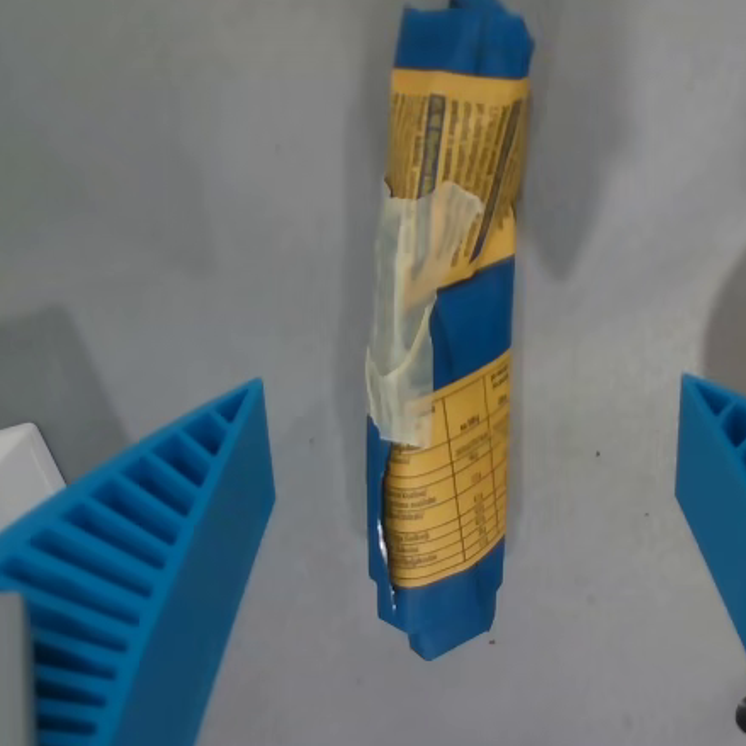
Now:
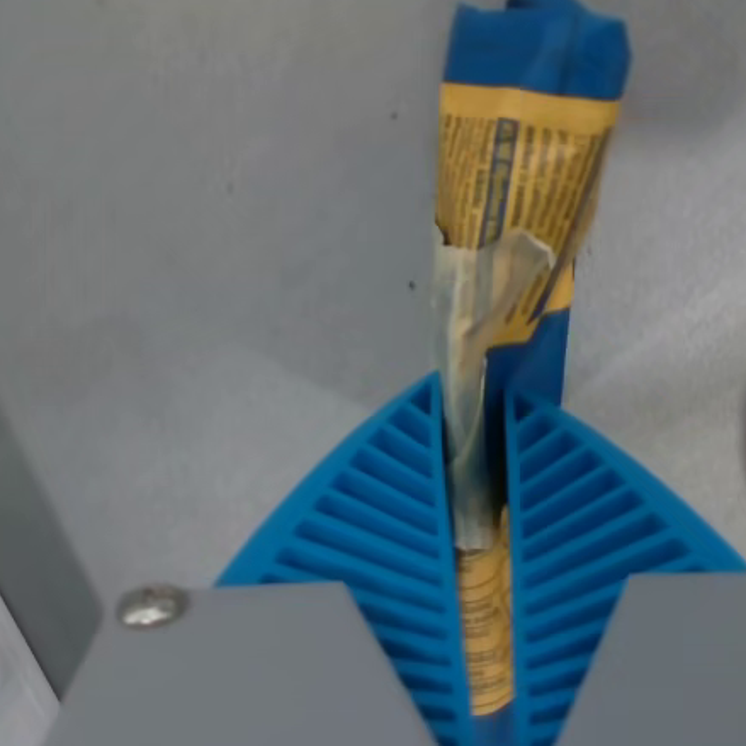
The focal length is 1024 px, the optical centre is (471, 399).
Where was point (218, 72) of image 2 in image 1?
[268, 51]
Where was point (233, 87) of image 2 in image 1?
[280, 63]
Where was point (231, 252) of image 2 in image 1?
[275, 202]
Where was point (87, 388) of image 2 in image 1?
[152, 318]
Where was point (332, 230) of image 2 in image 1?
[359, 184]
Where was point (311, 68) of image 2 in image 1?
[345, 48]
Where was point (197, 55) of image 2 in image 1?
[251, 36]
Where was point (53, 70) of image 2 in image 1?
[132, 48]
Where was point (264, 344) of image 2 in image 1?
[301, 281]
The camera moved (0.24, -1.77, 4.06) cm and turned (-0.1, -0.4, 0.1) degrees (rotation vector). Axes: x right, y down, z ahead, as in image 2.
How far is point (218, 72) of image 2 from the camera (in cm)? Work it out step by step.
Match in image 1: (268, 51)
Lens distortion: small
Corrected for the turn = (268, 51) rotated by (0.1, 0.4, -0.1) degrees = (275, 50)
Shift in x = 275 - 218 = 57 px
Pixels from centre = 275 - 471 = -196 px
Depth = (focal length * move right - pixels from centre * move ahead) / shift = (1024 * 0.24 - (-196) * 4.06) / 57 = (245.76 - (-795.76)) / 57 = 1041.52 / 57 = 18.3 cm
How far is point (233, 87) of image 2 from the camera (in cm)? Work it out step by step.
Match in image 1: (280, 63)
Lens distortion: small
Corrected for the turn = (280, 63) rotated by (0.1, 0.4, -0.1) degrees = (287, 62)
Shift in x = 287 - 233 = 54 px
Pixels from centre = 287 - 471 = -184 px
Depth = (focal length * move right - pixels from centre * move ahead) / shift = (1024 * 0.24 - (-184) * 4.06) / 54 = (245.76 - (-747.04)) / 54 = 992.8 / 54 = 18.4 cm
